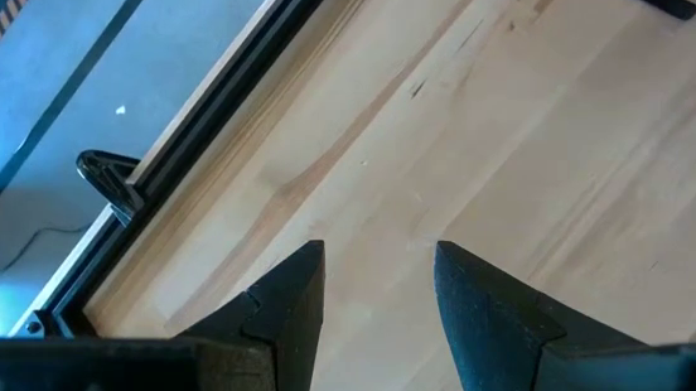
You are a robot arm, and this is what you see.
What's the depth of the spot at (x=352, y=72) in this frame? (in m) Just the number.
Answer: 0.302
What's the depth of the spot at (x=450, y=54) in this frame? (in m) Just the number.
Answer: 0.281
What's the depth of the spot at (x=348, y=250) in this frame? (in m) Just the number.
Answer: 0.287
